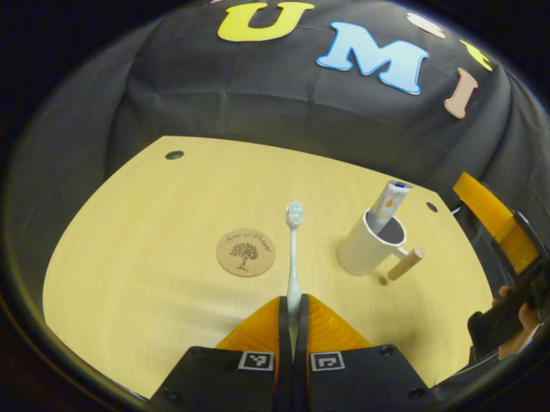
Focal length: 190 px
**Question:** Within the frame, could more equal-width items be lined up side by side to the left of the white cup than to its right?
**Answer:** Yes

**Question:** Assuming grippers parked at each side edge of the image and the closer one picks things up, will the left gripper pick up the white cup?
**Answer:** No

